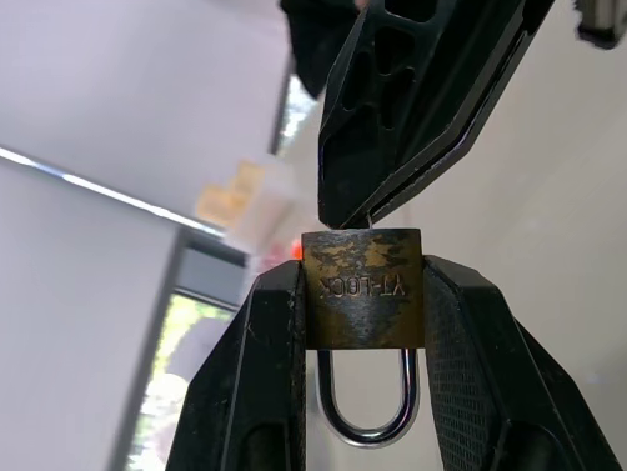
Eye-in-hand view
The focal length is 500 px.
Find the depth of the brass padlock at (361, 287). (Unit: millimetres) Roughly is fine.
About 95 millimeters.
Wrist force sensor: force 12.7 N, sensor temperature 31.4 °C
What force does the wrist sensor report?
The wrist sensor reports a force of 12.7 N.
Estimate the depth separation of the spot at (366, 155) relative to the spot at (561, 435). (Unit: millimetres) Roughly is fine.
The spot at (366, 155) is farther by 43 millimeters.
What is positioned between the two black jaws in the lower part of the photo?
A brass padlock
How far is the spot at (421, 63) from where the picture was taken in millimetres? Roughly is fine.
Approximately 81 millimeters.
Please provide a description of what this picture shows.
A worn brass padlock with a silver shackle is held between two black gripper jaws, while another black tool-like part touches its edge and a blurred room with pale surfaces and a window appears in the background.
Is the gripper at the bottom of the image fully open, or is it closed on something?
Closed on an object
